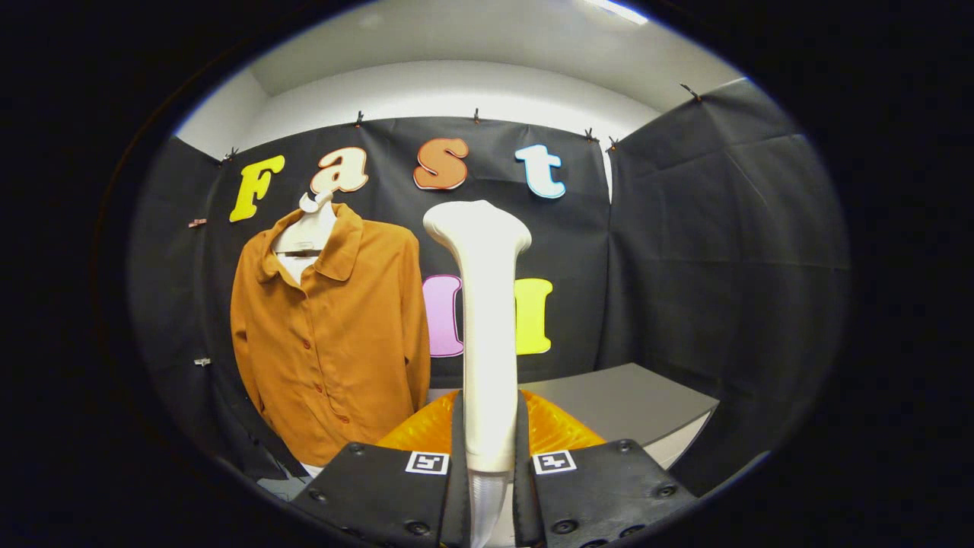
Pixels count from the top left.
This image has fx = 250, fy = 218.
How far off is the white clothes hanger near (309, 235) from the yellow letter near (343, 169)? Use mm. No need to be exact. 570 millimeters
